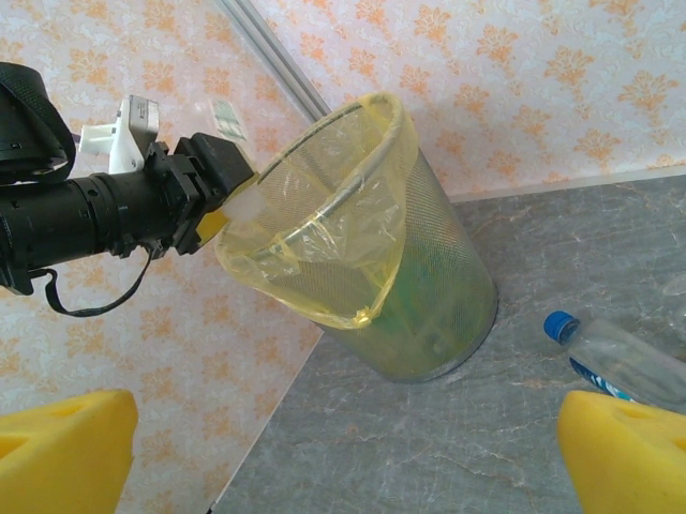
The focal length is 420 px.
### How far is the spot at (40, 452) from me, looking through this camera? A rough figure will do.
7 cm.

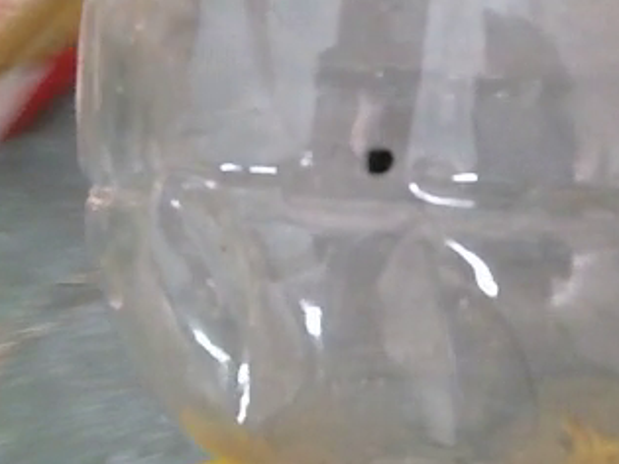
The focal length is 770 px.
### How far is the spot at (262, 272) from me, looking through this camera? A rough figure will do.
7 cm.

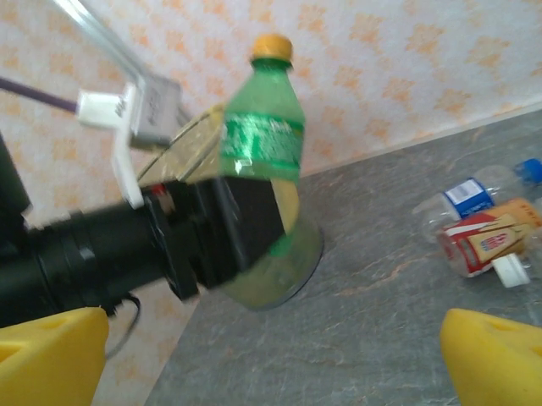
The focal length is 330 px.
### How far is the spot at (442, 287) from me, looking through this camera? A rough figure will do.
40 cm.

